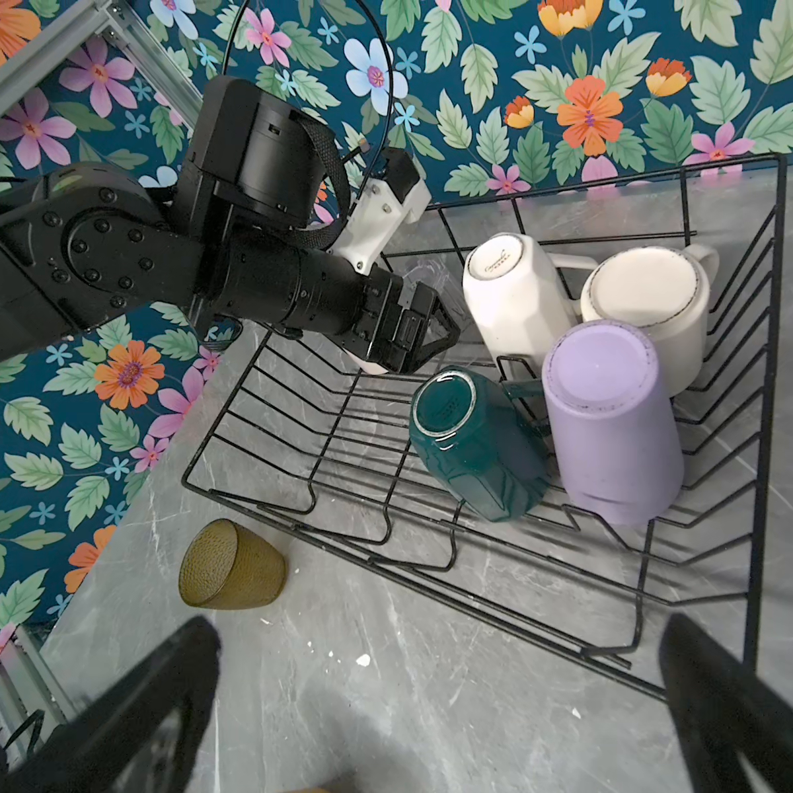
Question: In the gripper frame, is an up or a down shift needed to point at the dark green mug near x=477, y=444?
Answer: Down

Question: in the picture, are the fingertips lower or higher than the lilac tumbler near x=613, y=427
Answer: Lower

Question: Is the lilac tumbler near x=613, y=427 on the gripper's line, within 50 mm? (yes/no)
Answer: No

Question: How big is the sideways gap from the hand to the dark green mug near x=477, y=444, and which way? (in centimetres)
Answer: Right: 3.2 cm

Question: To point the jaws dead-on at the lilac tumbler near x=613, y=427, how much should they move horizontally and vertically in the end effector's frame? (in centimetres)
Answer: Right: 9.8 cm, then down: 3.6 cm

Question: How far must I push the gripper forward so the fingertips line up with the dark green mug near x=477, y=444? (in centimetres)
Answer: Approx. 17.9 cm

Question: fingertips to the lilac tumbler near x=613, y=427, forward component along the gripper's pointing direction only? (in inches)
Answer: Approx. 5.5 in

